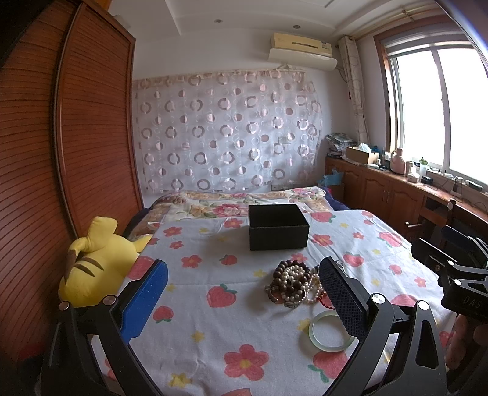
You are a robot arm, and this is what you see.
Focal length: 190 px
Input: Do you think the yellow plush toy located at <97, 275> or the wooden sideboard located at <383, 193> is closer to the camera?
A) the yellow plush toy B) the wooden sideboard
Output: A) the yellow plush toy
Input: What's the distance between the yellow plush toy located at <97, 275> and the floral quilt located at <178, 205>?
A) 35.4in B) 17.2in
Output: A) 35.4in
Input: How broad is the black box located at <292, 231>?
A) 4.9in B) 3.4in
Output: A) 4.9in
